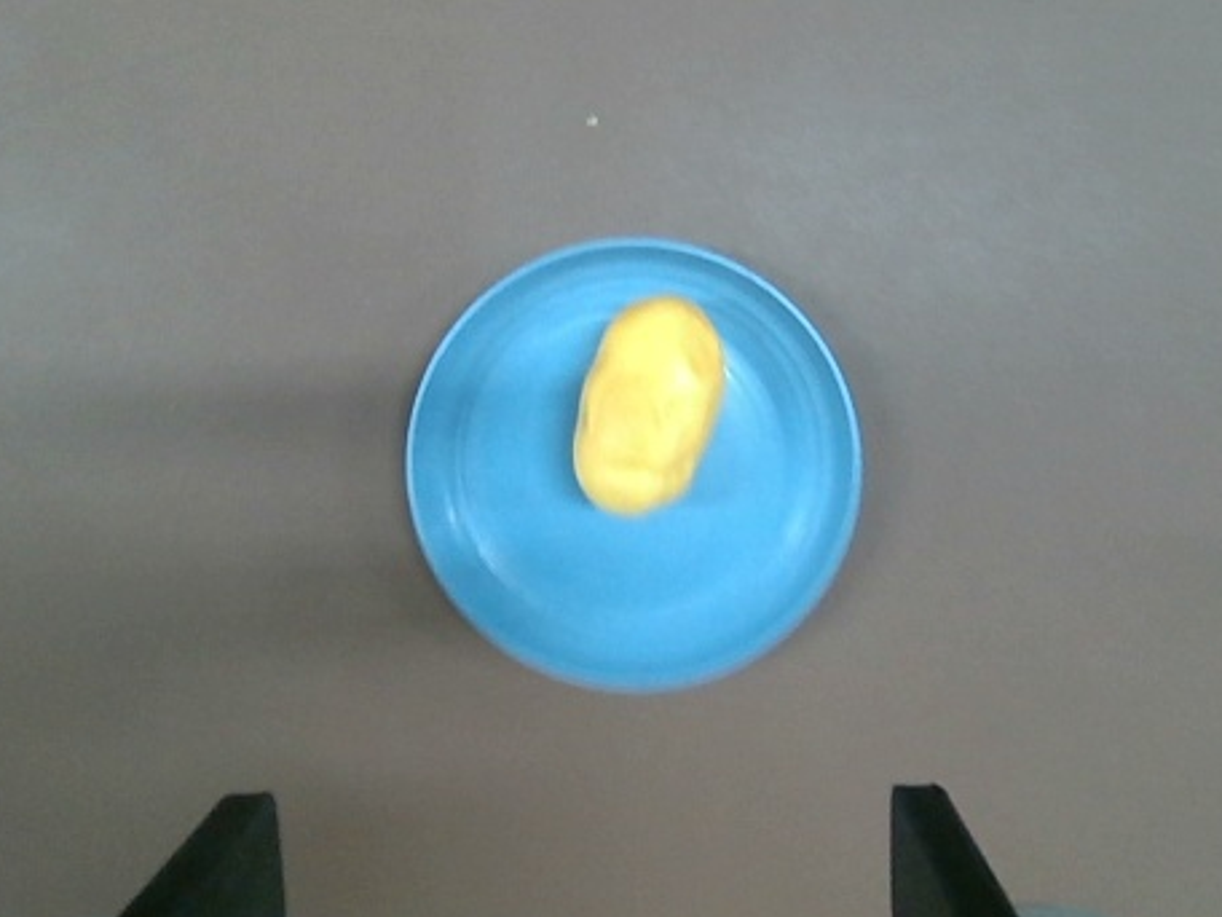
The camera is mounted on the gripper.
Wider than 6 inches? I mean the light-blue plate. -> yep
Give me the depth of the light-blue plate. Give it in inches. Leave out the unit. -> 18.4
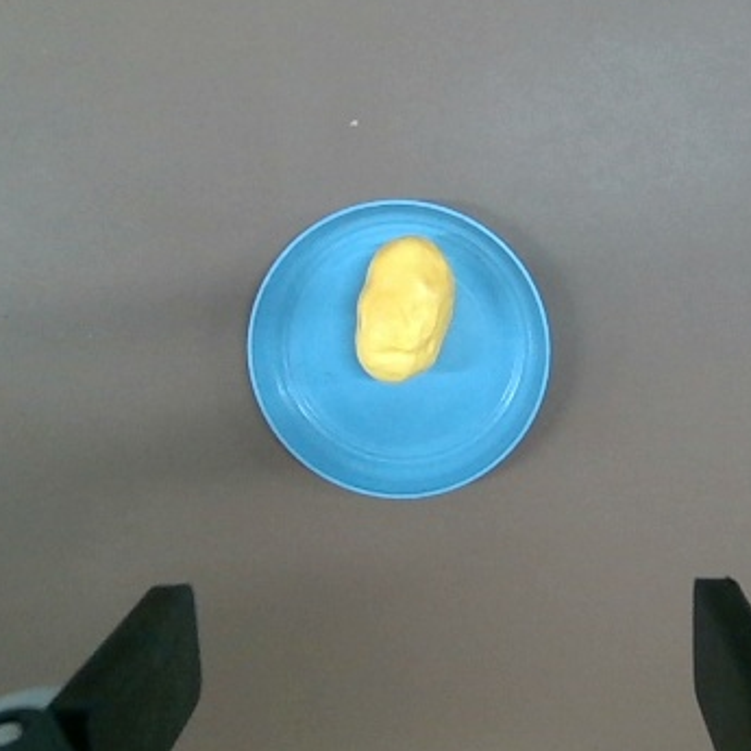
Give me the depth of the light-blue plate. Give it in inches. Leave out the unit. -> 22.5
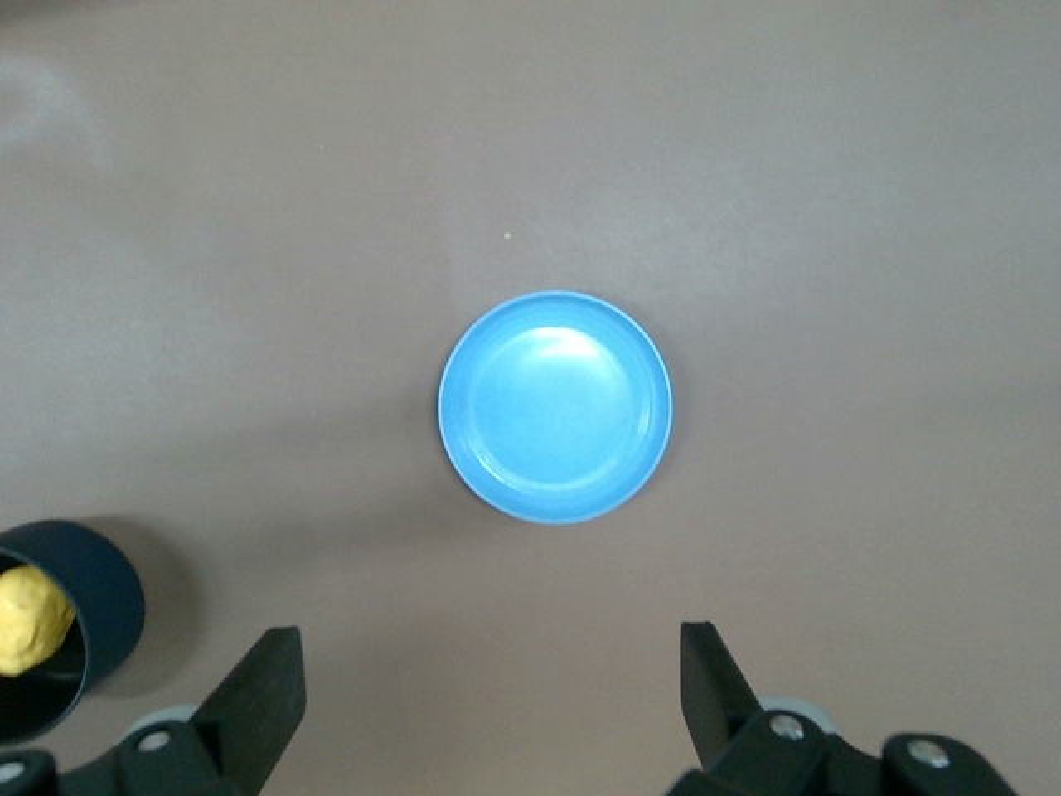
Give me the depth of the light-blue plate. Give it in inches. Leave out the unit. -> 21.9
